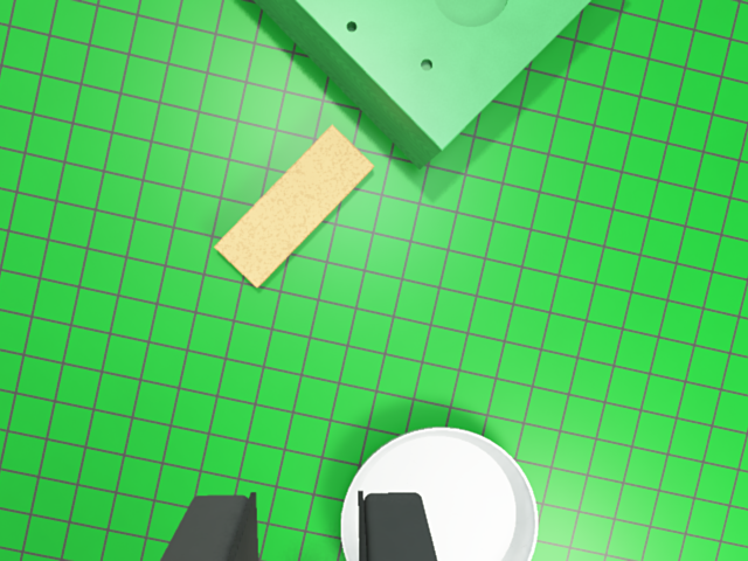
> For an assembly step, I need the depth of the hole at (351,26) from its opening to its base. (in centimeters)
1 cm
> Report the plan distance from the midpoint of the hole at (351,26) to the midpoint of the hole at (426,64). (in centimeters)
4 cm
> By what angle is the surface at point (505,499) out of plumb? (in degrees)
90 deg
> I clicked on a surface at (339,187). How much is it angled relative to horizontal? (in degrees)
0 deg
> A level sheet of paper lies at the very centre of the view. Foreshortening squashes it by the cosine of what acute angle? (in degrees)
5 deg
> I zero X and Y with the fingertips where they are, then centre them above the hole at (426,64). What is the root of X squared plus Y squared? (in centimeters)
17 cm
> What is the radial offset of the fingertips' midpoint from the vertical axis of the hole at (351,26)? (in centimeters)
18 cm
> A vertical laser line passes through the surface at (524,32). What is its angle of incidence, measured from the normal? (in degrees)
0 deg
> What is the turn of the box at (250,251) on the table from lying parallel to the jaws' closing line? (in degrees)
45 deg
